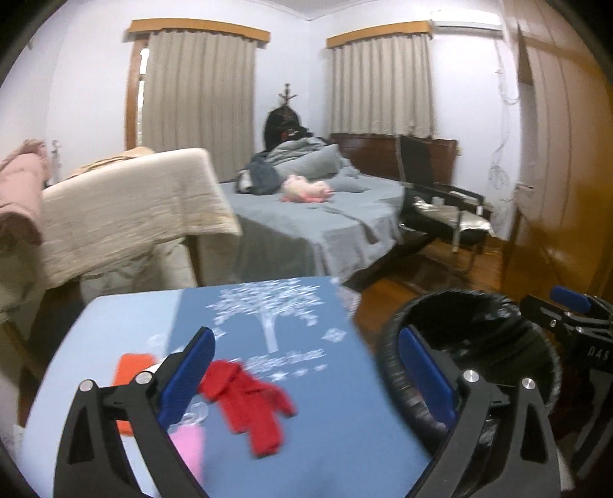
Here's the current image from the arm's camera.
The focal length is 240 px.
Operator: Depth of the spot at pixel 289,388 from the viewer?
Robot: 26.4 cm.
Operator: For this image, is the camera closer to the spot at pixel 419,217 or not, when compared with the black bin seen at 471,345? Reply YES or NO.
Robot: NO.
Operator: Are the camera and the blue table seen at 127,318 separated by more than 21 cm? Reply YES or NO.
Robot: YES.
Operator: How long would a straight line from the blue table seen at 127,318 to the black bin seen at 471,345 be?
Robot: 70.2 cm.
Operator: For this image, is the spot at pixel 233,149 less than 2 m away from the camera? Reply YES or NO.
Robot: NO.
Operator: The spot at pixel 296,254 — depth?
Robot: 93.8 cm.
